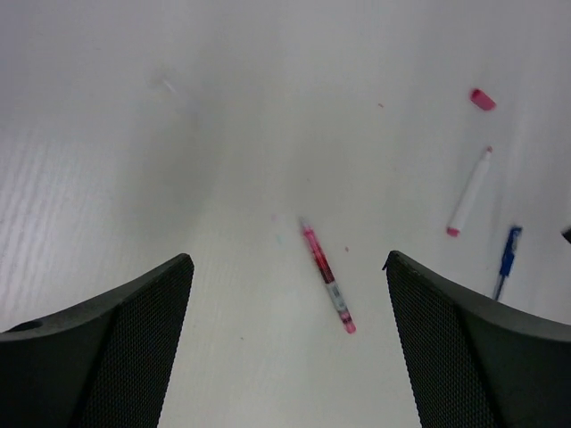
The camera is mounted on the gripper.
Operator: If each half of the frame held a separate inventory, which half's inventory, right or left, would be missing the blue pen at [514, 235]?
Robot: Left.
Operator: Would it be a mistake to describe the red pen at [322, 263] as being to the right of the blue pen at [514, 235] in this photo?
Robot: Yes.
